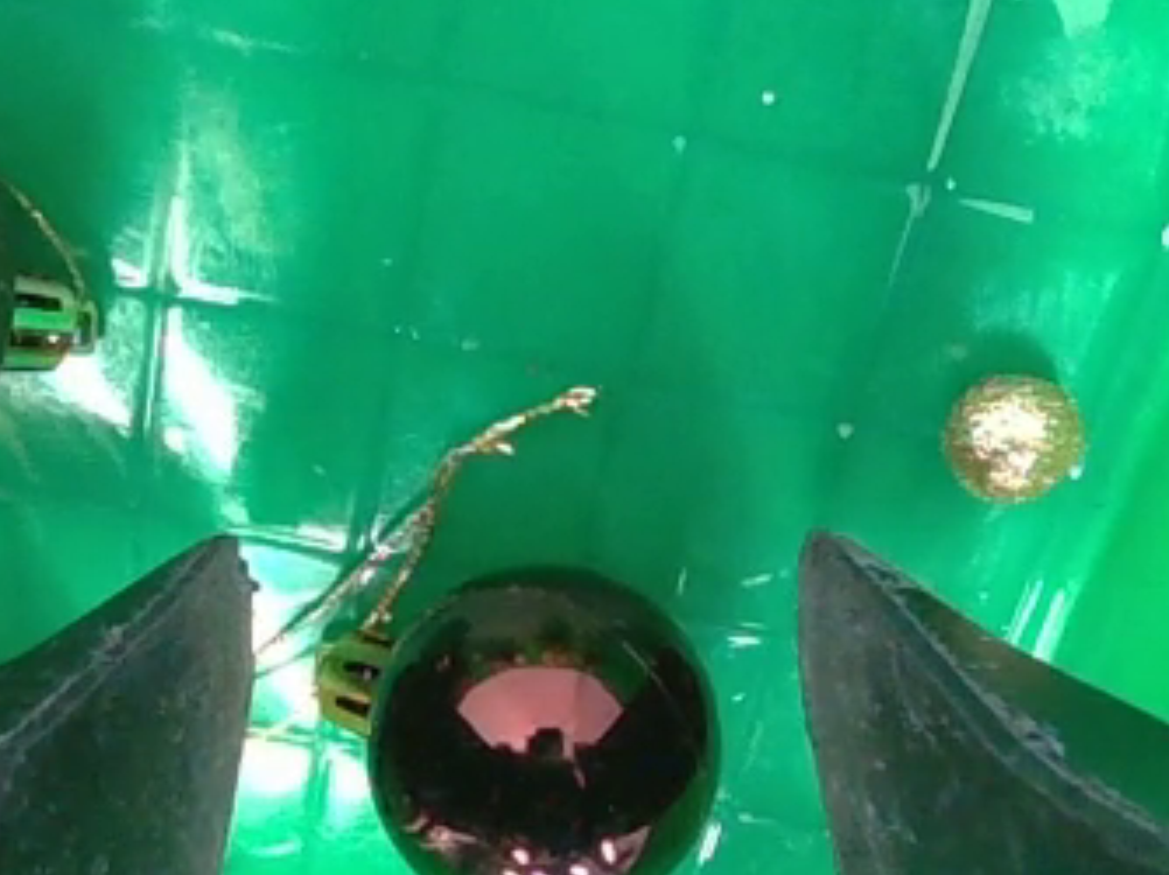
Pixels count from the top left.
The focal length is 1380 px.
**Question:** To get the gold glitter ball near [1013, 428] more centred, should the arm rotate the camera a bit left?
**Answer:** no

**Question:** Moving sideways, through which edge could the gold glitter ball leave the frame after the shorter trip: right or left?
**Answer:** right

